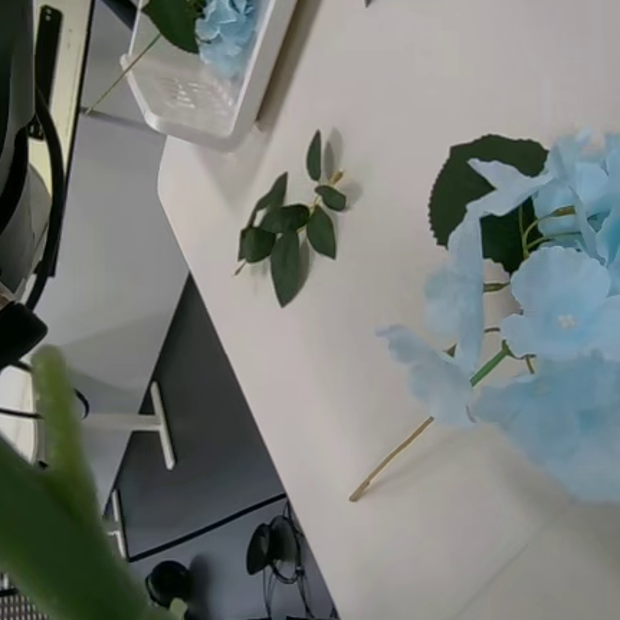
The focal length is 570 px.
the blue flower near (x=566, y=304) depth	7.6 inches
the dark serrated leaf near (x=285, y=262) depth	21.6 inches
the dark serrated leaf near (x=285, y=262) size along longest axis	2.7 inches
